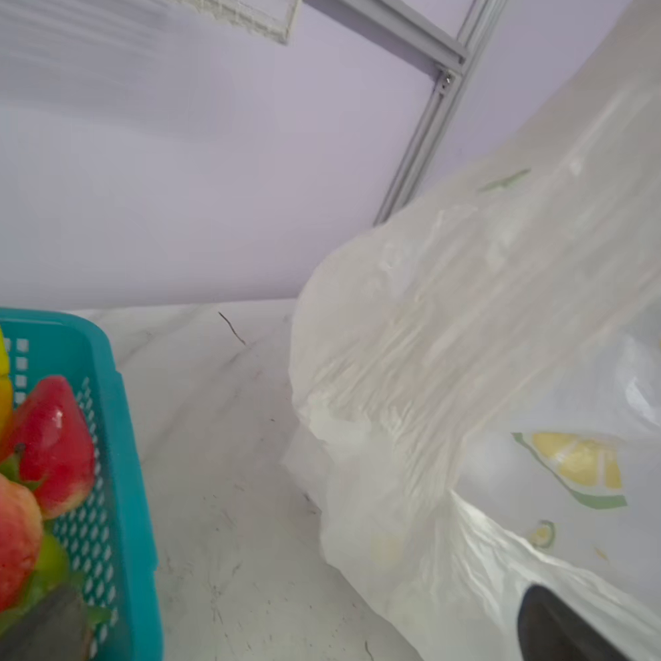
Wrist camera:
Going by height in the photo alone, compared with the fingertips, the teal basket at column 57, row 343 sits higher.
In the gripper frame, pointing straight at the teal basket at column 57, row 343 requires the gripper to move down.
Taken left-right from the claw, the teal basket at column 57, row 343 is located 0.180 metres to the left.
